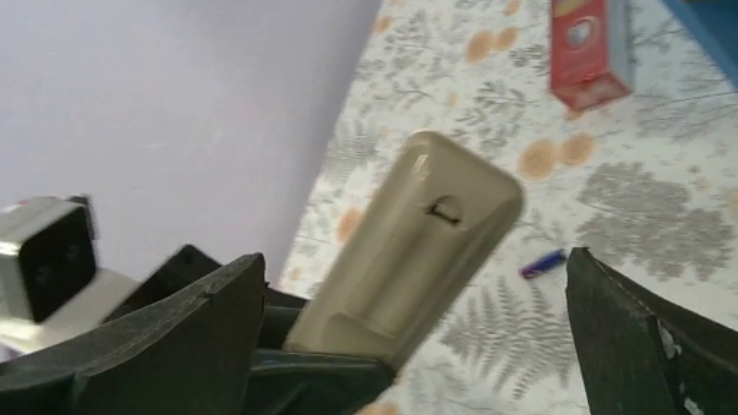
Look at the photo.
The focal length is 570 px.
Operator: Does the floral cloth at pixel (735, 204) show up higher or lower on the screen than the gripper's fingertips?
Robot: The floral cloth at pixel (735, 204) is higher in the shot.
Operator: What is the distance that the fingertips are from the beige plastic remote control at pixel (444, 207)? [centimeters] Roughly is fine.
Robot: Estimated at 5cm.
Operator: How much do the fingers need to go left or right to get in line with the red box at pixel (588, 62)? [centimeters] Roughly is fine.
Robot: From here, 13cm right.
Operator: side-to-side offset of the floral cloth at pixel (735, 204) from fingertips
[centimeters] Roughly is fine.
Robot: Probably 21cm right.
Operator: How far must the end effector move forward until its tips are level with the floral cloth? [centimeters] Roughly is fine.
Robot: Looks like 16cm.
